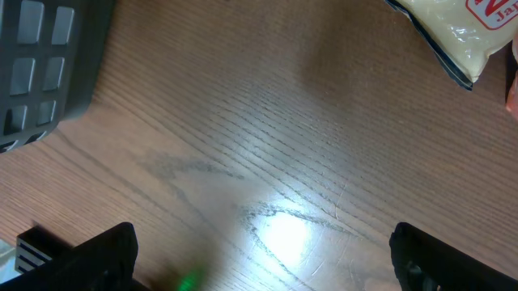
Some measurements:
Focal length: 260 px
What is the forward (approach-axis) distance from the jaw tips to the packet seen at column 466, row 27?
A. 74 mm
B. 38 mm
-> A. 74 mm
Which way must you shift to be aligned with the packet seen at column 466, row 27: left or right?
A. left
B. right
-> B. right
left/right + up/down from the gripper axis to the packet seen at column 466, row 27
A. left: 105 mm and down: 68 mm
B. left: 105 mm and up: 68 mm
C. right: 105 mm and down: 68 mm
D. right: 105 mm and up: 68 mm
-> D. right: 105 mm and up: 68 mm
